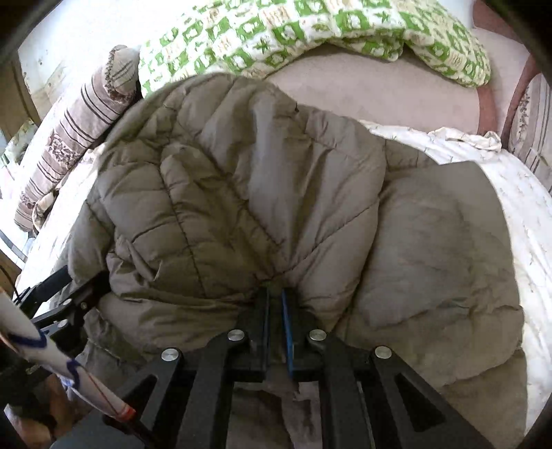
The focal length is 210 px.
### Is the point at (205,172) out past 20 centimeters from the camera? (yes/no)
No

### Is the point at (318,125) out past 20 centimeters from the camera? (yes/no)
No

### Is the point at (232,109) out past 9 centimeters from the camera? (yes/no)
Yes

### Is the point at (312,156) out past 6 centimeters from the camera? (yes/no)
Yes

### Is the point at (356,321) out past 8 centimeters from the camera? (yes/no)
Yes

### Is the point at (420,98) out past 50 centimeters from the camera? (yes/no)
No

